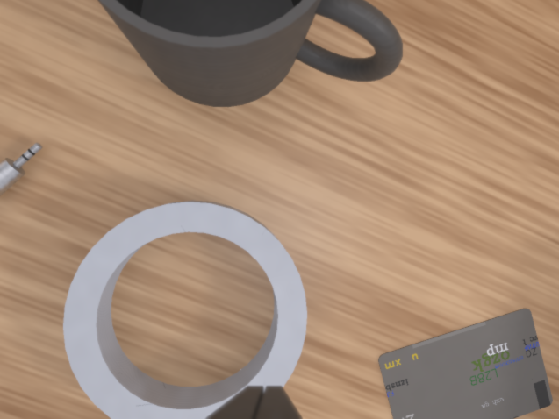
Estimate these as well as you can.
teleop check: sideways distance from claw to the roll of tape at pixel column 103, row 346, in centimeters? left by 8.0
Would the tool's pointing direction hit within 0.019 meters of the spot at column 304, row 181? No
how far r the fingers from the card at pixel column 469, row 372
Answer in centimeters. 18.6
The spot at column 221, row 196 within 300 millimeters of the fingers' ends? Yes
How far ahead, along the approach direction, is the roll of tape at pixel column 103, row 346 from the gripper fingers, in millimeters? 105
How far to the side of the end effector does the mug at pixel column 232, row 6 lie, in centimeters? left by 2.8
